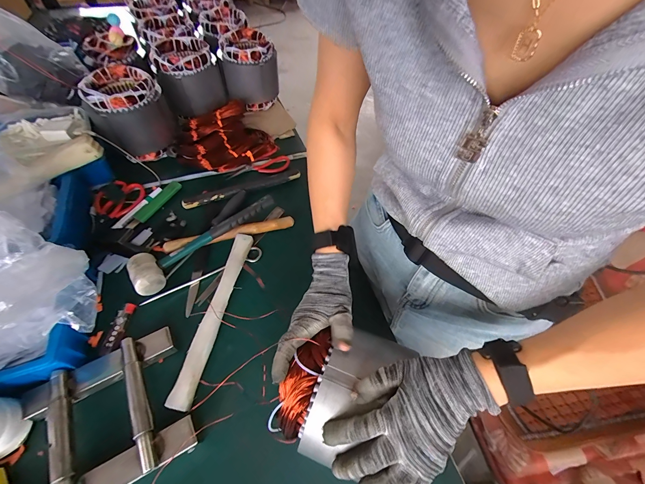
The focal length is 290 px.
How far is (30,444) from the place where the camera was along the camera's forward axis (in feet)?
1.267

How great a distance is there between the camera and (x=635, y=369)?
0.228 metres

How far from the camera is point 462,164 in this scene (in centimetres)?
20.5

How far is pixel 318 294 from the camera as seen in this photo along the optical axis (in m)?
0.370

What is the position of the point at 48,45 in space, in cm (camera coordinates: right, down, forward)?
(-61.5, -44.0, 64.5)

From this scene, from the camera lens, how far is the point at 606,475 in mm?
567

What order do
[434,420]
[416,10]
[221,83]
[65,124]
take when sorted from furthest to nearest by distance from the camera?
[221,83] → [65,124] → [434,420] → [416,10]

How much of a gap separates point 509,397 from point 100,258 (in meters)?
0.659

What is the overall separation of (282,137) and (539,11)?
2.254 feet

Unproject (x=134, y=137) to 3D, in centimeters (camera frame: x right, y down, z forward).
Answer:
(-41.9, -23.3, 63.9)

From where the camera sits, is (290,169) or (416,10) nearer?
(416,10)

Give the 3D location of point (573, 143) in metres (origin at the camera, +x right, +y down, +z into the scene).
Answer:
(0.138, -0.054, 0.158)

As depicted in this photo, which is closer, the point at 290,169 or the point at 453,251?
the point at 453,251

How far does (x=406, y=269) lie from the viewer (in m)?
0.396

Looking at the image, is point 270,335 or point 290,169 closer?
point 270,335

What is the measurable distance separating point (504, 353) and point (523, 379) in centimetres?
2.4

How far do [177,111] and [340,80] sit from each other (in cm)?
56.4

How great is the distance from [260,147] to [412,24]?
572 mm

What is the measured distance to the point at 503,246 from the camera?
0.842 ft

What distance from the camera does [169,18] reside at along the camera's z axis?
83.8cm

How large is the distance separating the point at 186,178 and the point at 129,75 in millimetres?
248

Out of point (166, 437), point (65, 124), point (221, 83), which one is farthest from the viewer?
point (221, 83)

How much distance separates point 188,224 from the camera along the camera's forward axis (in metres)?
0.585
